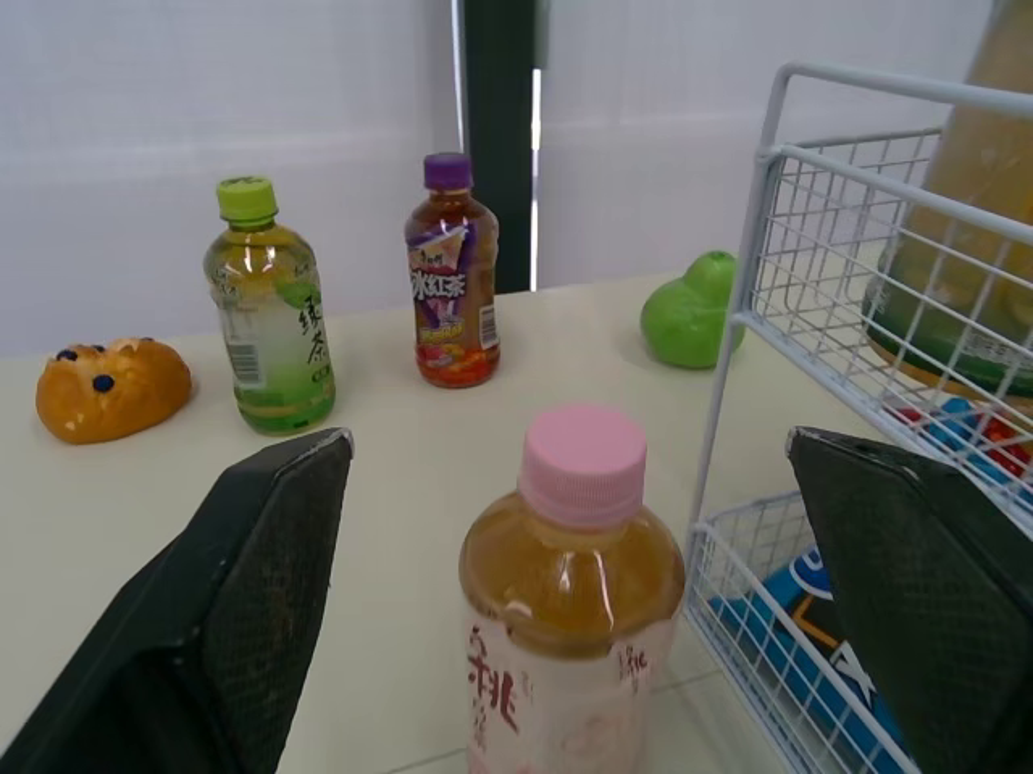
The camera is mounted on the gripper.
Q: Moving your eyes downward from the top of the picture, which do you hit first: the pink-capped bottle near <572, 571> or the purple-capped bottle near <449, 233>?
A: The purple-capped bottle.
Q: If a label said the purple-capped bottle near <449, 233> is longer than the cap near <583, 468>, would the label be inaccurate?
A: No.
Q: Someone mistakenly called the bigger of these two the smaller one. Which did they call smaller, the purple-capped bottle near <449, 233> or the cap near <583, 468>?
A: The purple-capped bottle.
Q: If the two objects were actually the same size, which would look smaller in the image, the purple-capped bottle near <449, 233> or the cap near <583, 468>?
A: The purple-capped bottle.
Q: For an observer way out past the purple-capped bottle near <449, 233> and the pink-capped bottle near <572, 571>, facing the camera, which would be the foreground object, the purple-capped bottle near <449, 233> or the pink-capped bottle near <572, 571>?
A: The purple-capped bottle.
